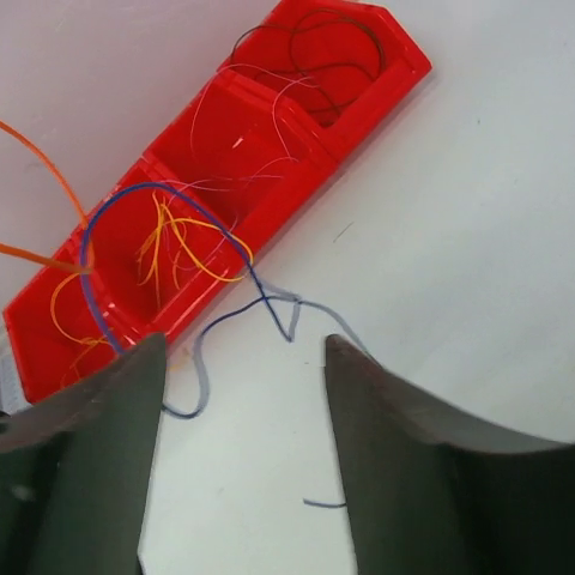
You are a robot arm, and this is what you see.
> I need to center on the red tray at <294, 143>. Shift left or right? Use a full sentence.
Measured against the claw, the red tray at <294, 143> lies right.
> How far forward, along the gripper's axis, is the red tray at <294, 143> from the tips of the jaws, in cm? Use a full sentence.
Counting only the direction the gripper points, the red tray at <294, 143> is ahead of the jaw tips by 28.8 cm.
